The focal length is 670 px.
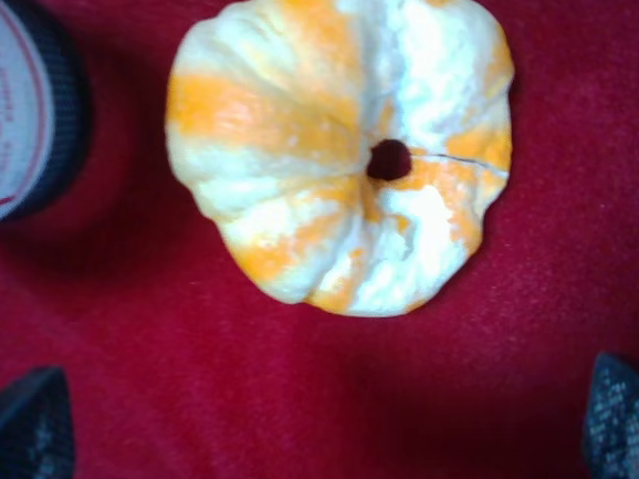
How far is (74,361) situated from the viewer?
0.801 feet

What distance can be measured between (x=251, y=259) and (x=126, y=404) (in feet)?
0.292

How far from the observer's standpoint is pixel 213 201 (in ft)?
0.635

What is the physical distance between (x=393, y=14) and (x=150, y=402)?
0.519 ft

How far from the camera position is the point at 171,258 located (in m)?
0.236

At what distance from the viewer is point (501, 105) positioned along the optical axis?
20.9 cm

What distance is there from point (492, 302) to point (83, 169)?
14.9cm

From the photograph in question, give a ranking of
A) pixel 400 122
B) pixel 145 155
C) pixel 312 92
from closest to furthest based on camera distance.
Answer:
pixel 312 92, pixel 400 122, pixel 145 155

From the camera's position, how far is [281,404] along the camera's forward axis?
0.247m

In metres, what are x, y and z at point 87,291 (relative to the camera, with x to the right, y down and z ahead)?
(-0.082, 0.018, 0.239)

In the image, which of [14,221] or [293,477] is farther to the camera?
[293,477]

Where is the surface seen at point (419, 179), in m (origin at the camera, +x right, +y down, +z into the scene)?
(0.032, -0.019, 0.217)

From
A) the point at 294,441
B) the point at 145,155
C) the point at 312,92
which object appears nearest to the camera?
the point at 312,92

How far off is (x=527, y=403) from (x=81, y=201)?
0.173 metres

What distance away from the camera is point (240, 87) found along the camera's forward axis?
177 millimetres

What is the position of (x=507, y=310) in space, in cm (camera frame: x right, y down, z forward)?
(6.6, 2.5, 23.9)

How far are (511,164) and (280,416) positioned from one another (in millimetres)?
122

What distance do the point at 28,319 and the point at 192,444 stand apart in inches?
2.94

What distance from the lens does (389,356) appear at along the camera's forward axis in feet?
0.798

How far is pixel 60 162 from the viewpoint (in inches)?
8.20

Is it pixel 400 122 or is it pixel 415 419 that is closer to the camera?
pixel 400 122

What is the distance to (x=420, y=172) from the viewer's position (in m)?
0.217
